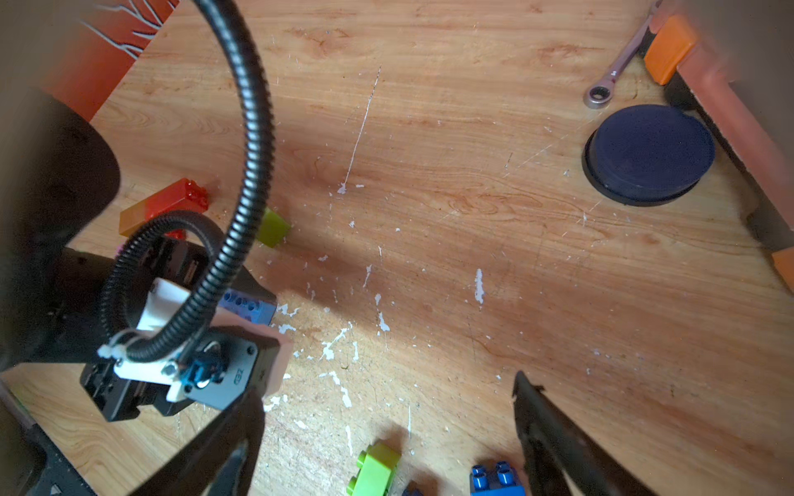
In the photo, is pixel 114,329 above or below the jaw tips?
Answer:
Above.
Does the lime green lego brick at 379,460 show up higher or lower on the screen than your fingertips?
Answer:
Lower.
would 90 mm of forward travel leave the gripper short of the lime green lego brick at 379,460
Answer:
No.
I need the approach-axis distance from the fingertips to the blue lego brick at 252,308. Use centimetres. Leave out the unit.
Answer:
6.0
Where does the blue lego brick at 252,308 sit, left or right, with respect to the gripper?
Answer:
left
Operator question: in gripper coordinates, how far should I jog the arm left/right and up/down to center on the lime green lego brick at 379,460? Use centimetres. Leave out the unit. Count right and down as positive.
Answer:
-0.8, 13.0
